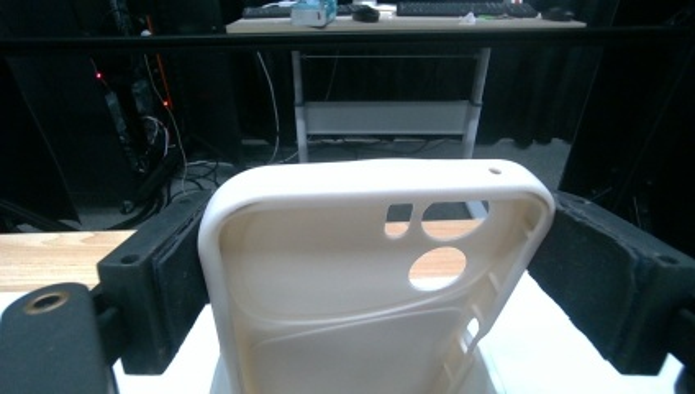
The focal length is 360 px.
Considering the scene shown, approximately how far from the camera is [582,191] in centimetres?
112.1

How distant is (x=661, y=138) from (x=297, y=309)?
1.20m

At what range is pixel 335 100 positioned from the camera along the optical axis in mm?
1615

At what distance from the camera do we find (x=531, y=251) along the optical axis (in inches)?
3.59

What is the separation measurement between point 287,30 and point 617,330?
3.412ft

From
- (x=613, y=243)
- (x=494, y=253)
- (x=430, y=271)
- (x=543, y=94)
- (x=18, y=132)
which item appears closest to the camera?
(x=613, y=243)

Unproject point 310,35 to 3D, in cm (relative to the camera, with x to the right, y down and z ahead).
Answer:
(-8.7, -39.6, 87.2)

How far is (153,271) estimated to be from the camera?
66mm

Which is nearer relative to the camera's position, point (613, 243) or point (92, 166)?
point (613, 243)

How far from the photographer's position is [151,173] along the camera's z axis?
166.5 cm

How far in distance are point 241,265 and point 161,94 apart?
6.539ft

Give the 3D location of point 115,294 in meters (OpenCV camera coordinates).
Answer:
(-0.043, 0.018, 0.066)

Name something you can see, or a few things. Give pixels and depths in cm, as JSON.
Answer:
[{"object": "case", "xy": [369, 278], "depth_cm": 9.5}]

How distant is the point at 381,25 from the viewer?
3.293 feet

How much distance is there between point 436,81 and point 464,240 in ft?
5.32

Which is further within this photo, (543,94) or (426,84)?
(543,94)

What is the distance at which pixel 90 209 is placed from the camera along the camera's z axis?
4.835 feet

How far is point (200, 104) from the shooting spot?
171.8cm
